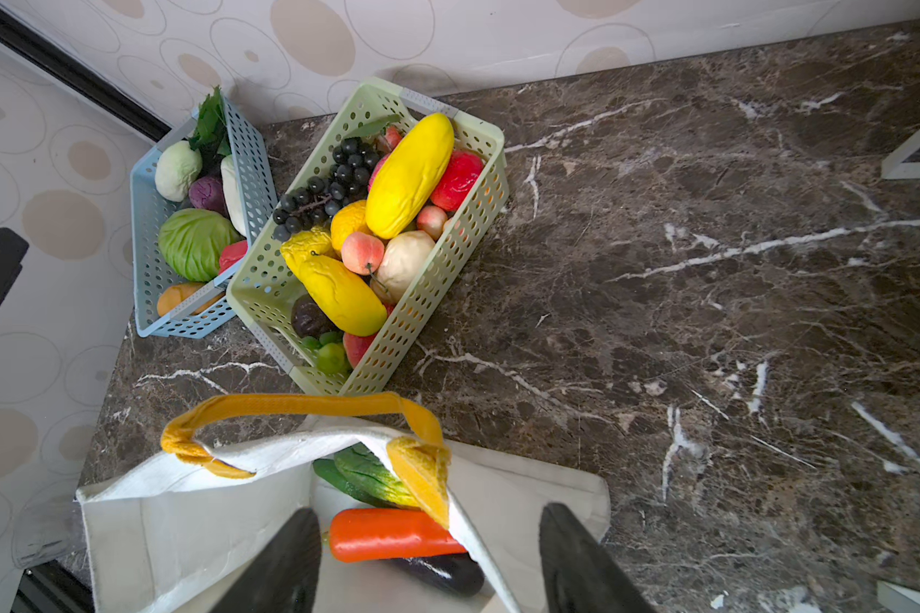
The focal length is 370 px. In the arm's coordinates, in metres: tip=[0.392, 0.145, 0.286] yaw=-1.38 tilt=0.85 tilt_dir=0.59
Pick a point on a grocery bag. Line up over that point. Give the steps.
Grocery bag: pixel (181, 520)
Spot straight below the gripper: (546, 461)
Gap right in the picture ≈ -0.232 m
Gap up in the picture ≈ -0.032 m
Picture right, in the arm's axes = (cos(yaw), sin(yaw)) = (cos(-1.38), sin(-1.38)) = (0.190, -0.982)
Picture up, in the arm's axes = (-sin(yaw), cos(yaw)) = (0.982, 0.190)
Move = gap right * picture right + gap up * picture up = -0.232 * (0.190, -0.982) + (-0.032) * (0.982, 0.190) = (-0.076, 0.222) m
Target = tip + move = (0.392, 0.145) + (-0.076, 0.222) = (0.316, 0.367) m
Distance to move = sqrt((-0.076)^2 + 0.222^2) = 0.235 m
Already lined up (within 0.02 m)? 0.235 >= 0.02, so no
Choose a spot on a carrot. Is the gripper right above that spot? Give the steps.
Carrot: pixel (371, 534)
Spot straight below the gripper: (546, 461)
Gap right in the picture ≈ -0.142 m
Gap up in the picture ≈ -0.054 m
Picture right, in the arm's axes = (cos(yaw), sin(yaw)) = (cos(-1.38), sin(-1.38)) = (0.190, -0.982)
Picture up, in the arm's axes = (-sin(yaw), cos(yaw)) = (0.982, 0.190)
Move = gap right * picture right + gap up * picture up = -0.142 * (0.190, -0.982) + (-0.054) * (0.982, 0.190) = (-0.080, 0.129) m
Target = tip + move = (0.392, 0.145) + (-0.080, 0.129) = (0.312, 0.274) m
Distance to move = sqrt((-0.080)^2 + 0.129^2) = 0.152 m
Lined up (within 0.02 m)? 0.152 >= 0.02, so no
